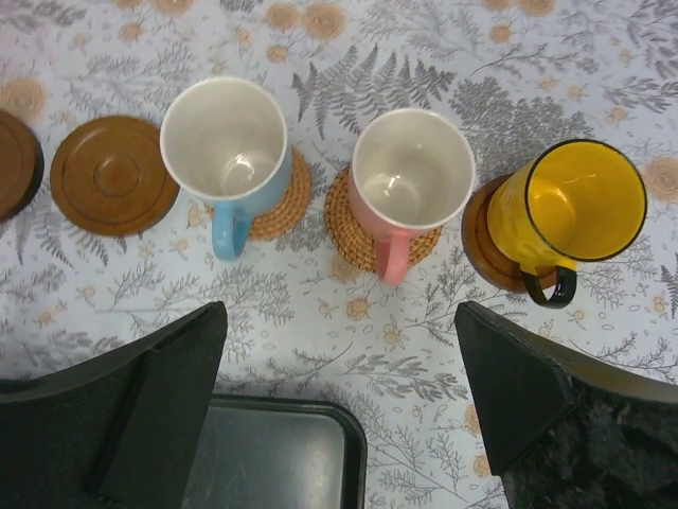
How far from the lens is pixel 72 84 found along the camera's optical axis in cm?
37.8

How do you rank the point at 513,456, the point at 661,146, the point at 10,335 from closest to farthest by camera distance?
the point at 513,456
the point at 10,335
the point at 661,146

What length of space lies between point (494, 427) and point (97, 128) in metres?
0.394

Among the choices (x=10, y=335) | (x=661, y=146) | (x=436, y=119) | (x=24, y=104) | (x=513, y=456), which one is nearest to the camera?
(x=513, y=456)

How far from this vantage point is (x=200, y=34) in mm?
390

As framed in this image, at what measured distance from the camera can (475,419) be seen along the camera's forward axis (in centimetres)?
35.8

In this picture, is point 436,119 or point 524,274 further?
point 524,274

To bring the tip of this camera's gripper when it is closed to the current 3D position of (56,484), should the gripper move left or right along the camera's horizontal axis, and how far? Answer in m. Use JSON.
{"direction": "left", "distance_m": 0.045}

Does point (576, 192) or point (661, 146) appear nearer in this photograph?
point (576, 192)

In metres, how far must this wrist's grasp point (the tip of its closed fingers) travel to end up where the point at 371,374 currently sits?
0.226

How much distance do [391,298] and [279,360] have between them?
111mm

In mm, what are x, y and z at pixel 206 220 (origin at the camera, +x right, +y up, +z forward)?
(-121, 35, 368)

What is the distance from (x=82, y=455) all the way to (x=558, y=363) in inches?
3.62

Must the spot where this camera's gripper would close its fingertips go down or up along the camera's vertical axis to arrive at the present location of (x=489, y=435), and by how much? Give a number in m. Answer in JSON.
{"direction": "down", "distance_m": 0.032}

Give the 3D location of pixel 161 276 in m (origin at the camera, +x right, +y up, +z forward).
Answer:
(-0.158, -0.015, 0.360)

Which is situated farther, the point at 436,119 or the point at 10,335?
the point at 10,335

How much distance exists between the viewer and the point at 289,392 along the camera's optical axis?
1.160 ft

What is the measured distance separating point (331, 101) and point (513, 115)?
175 mm

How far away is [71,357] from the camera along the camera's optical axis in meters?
0.348

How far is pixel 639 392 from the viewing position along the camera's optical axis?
0.067m

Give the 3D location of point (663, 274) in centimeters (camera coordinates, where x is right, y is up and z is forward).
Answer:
(30.0, -1.4, 38.3)

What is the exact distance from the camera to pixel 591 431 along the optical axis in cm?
6.9

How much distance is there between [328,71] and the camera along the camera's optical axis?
392 millimetres

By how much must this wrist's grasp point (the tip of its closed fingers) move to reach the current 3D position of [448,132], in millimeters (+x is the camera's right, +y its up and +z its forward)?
(72, 104, 129)

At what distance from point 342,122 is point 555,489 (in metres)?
0.353

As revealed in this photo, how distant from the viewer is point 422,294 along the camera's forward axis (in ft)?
1.212

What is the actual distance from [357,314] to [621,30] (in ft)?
1.282
